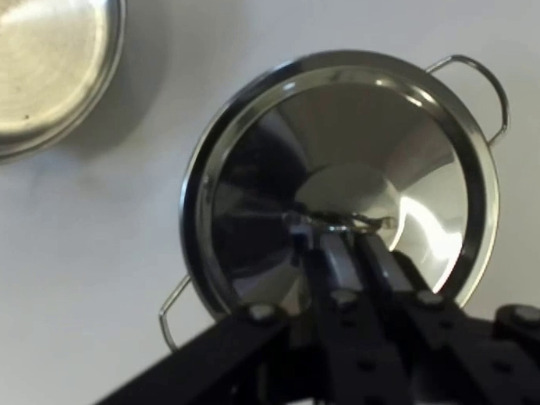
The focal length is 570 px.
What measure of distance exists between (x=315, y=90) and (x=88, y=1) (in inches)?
4.03

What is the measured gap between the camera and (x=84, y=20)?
0.213 metres

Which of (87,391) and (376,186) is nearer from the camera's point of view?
(376,186)

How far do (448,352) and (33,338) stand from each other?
0.187 meters

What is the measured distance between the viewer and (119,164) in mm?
229

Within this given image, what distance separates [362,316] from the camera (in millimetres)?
120

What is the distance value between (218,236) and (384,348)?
77 mm

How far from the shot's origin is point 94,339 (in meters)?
0.239

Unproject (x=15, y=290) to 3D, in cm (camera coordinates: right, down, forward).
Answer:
(-10.5, 3.6, 23.1)

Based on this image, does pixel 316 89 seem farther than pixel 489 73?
No

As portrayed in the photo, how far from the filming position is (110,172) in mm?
229

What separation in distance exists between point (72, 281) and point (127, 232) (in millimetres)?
31

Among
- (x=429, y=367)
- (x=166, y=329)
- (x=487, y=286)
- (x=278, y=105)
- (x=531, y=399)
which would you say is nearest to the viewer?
(x=531, y=399)

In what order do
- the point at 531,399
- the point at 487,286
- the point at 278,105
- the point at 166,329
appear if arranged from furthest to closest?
the point at 487,286
the point at 166,329
the point at 278,105
the point at 531,399

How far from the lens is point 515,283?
265 millimetres

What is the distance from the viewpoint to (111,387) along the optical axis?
0.244 metres

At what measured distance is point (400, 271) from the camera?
0.147 m

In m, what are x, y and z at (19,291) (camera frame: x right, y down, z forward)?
(-0.103, 0.037, 0.231)

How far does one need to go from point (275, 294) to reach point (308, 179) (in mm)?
36

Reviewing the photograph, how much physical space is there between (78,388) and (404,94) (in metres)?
0.180

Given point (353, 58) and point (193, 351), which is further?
point (353, 58)

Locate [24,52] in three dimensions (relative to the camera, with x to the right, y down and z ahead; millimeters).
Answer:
(-92, -56, 212)

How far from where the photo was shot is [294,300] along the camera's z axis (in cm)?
17.3
